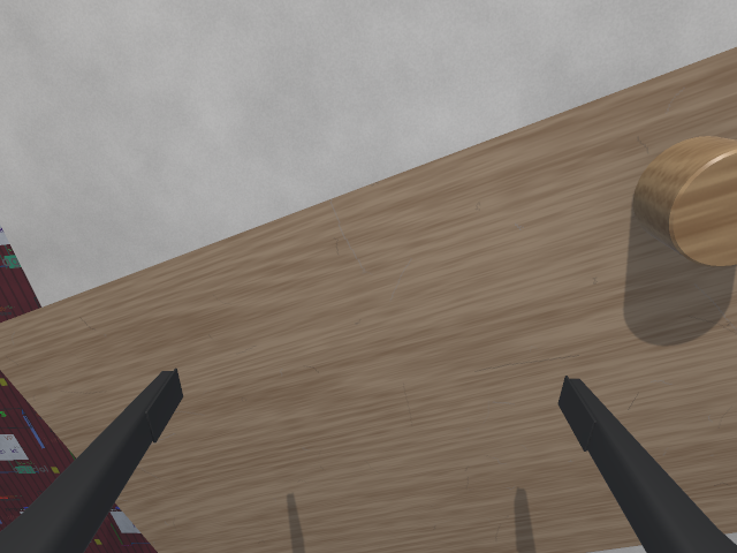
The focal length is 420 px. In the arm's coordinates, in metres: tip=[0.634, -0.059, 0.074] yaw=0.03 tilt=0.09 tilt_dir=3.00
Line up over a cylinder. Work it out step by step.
Cylinder: pixel (692, 199)
Going straight down, the gripper lands at: (384, 290)
Error right in the picture: about 0.093 m
Error up in the picture: about 0.049 m
Picture right, in the arm's axes = (cos(yaw), sin(yaw)) = (cos(0.03), sin(0.03)) = (1.000, 0.030)
Picture up, in the arm's axes = (-sin(yaw), cos(yaw)) = (-0.030, 1.000)
Move = error right * picture right + error up * picture up = 0.093 * (1.000, 0.030) + 0.049 * (-0.030, 1.000) = (0.092, 0.052) m
Target = tip + move = (0.634, -0.059) + (0.092, 0.052) = (0.726, -0.007) m
Distance to move = sqrt(0.092^2 + 0.052^2) = 0.106 m
Lined up before moving (within 0.02 m)? 0.106 >= 0.02, so no
